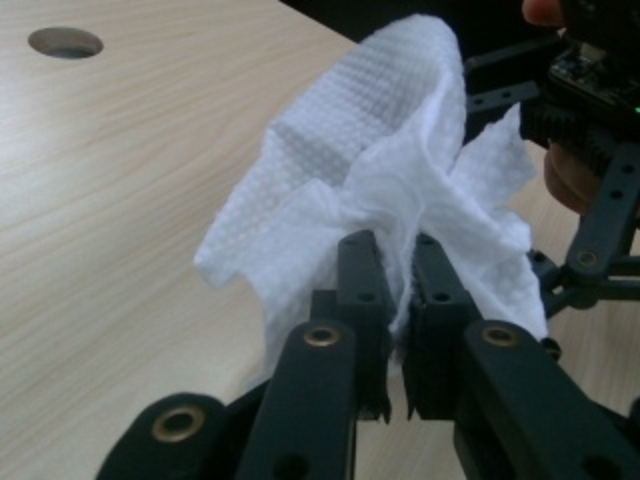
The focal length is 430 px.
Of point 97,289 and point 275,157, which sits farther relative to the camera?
point 97,289

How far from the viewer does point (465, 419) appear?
7.2 centimetres

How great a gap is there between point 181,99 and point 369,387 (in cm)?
30.8

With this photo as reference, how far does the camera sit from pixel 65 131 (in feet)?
0.916

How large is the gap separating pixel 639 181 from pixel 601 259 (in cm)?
2.9

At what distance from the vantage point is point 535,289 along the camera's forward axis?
0.314 feet

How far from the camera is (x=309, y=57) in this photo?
42.8 centimetres

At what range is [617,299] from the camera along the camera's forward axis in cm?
11.3

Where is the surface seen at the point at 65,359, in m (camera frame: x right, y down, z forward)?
(-0.108, 0.051, 0.188)

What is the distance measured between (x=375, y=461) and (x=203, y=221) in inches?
6.18

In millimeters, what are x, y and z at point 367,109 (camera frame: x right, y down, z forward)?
(14, -38, 125)

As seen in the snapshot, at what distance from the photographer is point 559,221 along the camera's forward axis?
1.122ft

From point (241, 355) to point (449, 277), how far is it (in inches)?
5.76

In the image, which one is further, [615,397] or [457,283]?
[615,397]

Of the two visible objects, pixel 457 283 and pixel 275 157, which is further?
pixel 275 157

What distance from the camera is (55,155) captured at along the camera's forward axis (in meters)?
0.264

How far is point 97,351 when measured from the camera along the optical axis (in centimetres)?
19.4

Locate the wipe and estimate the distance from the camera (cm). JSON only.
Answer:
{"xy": [391, 181], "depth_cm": 10.0}
